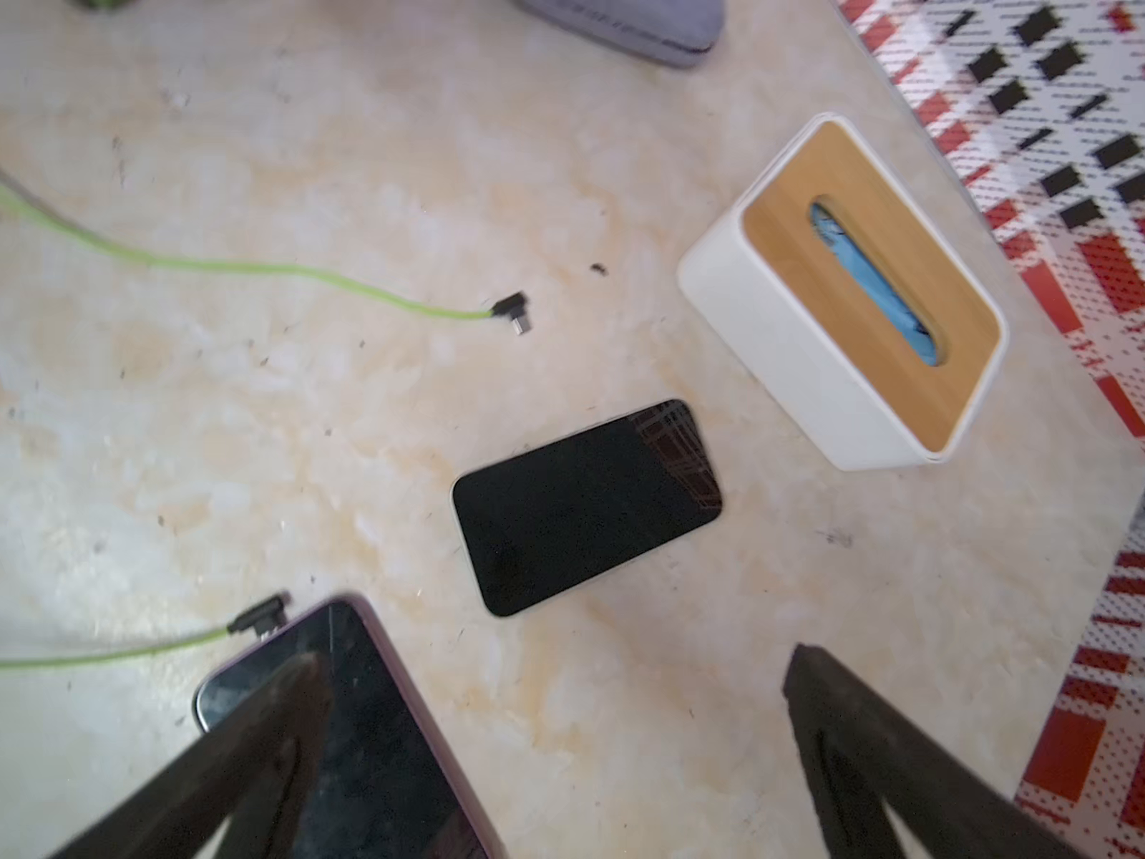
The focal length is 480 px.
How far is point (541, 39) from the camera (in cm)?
31.5
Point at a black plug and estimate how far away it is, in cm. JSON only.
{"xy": [511, 306], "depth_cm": 27.6}
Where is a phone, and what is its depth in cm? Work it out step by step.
Location: (563, 511)
Edges: (466, 552), (710, 462)
Size in the image = √((710 - 466)² + (552 - 462)²) = 260 px
Real size ≈ 14.9 cm
Depth = focal length × real size / size in the image = 480 × 14.9 / 260 = 27.5 cm
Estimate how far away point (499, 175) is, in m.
0.289
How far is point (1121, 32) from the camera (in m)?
0.339
